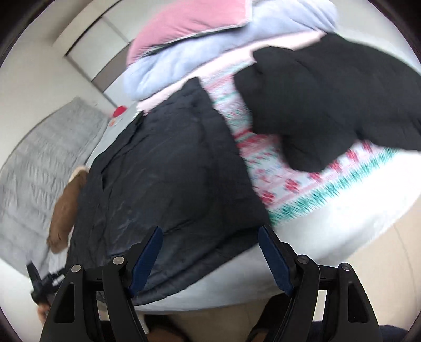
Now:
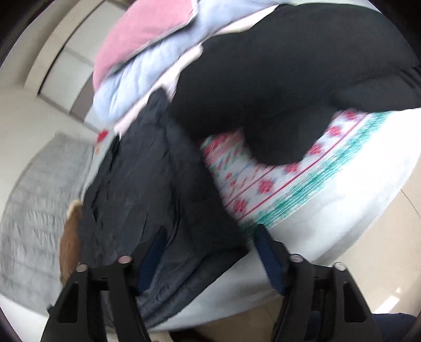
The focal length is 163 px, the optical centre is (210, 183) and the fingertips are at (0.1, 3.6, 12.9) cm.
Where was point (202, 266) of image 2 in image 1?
[228, 241]
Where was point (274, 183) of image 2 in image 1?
[299, 185]
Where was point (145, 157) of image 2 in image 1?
[177, 137]
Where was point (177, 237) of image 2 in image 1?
[207, 213]
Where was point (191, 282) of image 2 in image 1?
[210, 258]
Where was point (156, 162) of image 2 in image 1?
[188, 145]
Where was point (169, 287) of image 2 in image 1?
[185, 260]
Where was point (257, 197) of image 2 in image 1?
[283, 193]
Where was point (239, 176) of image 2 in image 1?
[270, 172]
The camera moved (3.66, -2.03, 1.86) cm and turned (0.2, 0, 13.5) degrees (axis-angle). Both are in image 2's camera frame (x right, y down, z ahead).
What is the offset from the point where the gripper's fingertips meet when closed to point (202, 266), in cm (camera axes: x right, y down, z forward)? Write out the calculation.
Match in image 1: (228, 241)
Lens distortion: small
Without the rotation = (228, 241) rotated by (-0.2, 0, -13.5) degrees = (241, 236)
Parallax in x = 241 - 202 = 39 px
Pixels from centre = 241 - 210 = 31 px
Depth = (focal length * move right - pixels from centre * move ahead) / parallax = (163 * 3.66 - 31 * 1.86) / 39 = (596.58 - 57.66) / 39 = 538.92 / 39 = 13.8 cm
Right of the camera ≈ -0.7 cm
Down from the camera ≈ 7.8 cm
From the fingertips = (right, down, depth) - fingertips = (-0.7, 7.8, 13.8) - (0.1, 3.6, 12.9) = (-0.8, 4.2, 0.9) cm
If I closed now, would that point be between the fingertips? no
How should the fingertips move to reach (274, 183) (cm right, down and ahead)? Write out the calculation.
Match in image 1: (299, 185)
Lens distortion: too large to triangulate
Depth by eye ≈ 13.8 cm
Right of the camera ≈ 5.8 cm
Down from the camera ≈ 0.0 cm
From the fingertips = (right, down, depth) - fingertips = (5.8, 0.0, 13.8) - (0.1, 3.6, 12.9) = (5.7, -3.6, 0.9) cm
If I closed now, would that point be between the fingertips? no
